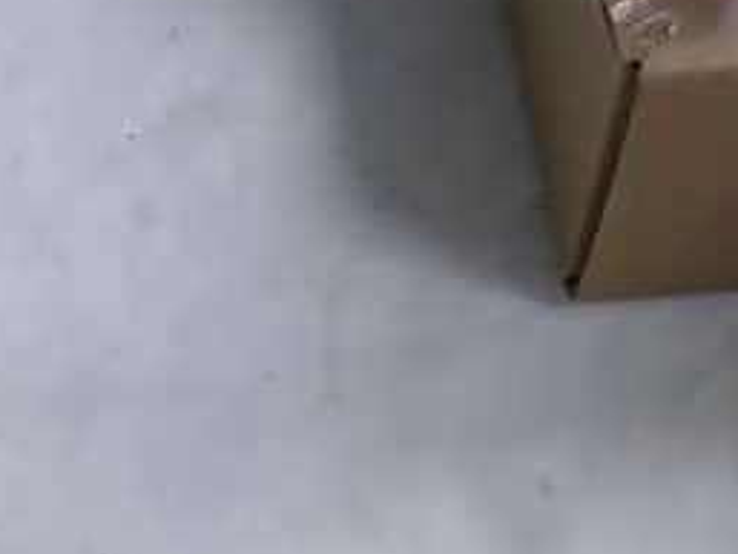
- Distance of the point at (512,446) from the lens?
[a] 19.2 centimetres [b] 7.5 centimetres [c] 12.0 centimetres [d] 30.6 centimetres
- [a]
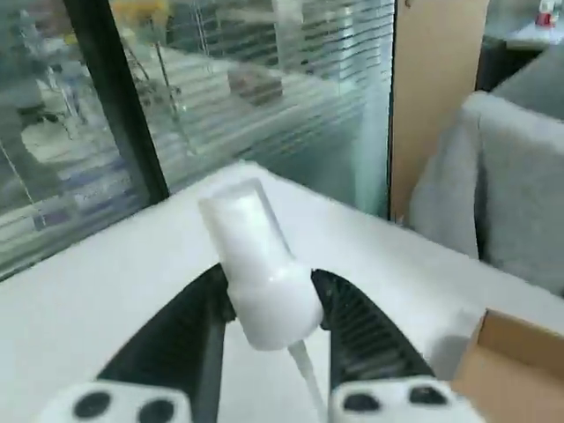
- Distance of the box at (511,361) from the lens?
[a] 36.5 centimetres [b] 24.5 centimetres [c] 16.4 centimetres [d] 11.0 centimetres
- [a]
